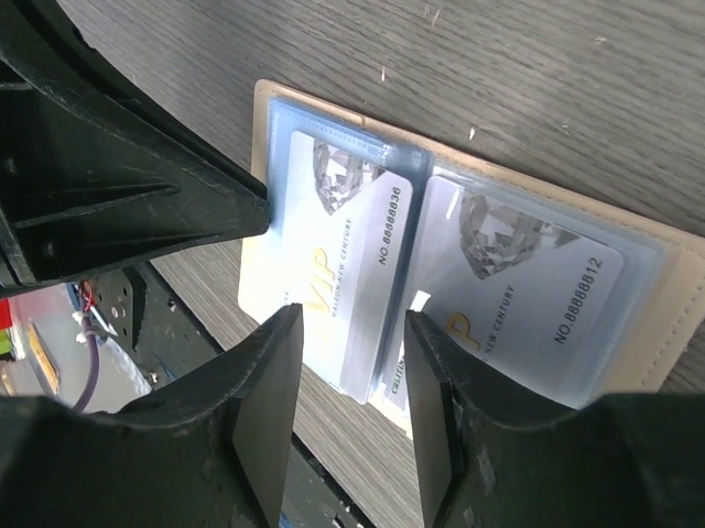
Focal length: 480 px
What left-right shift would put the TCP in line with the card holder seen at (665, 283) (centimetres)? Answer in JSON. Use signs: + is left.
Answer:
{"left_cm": -7.1}
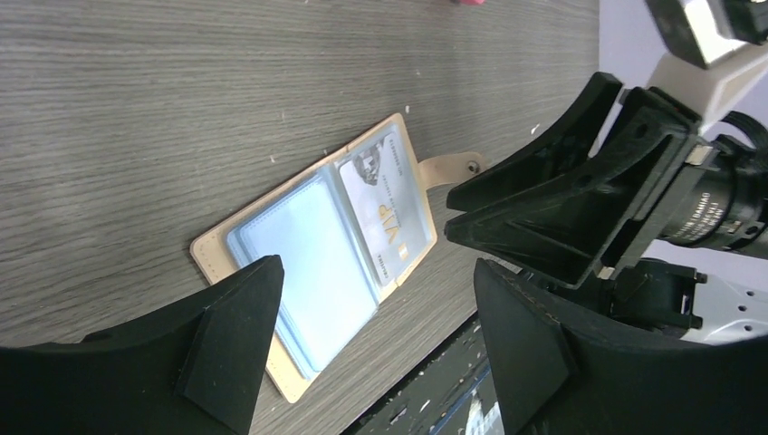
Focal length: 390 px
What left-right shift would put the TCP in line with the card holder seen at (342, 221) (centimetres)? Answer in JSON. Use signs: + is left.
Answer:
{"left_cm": 2.0}
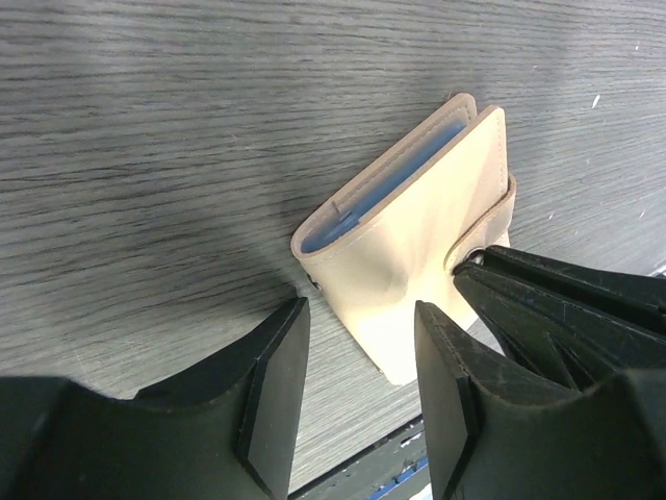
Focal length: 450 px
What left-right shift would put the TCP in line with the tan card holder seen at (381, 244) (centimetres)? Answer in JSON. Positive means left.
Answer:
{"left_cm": -0.7}
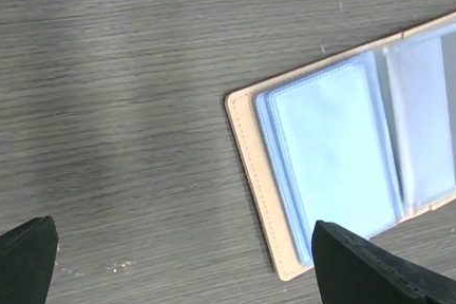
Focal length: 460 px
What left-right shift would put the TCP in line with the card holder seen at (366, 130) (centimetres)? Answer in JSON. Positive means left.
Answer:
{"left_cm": -9.5}
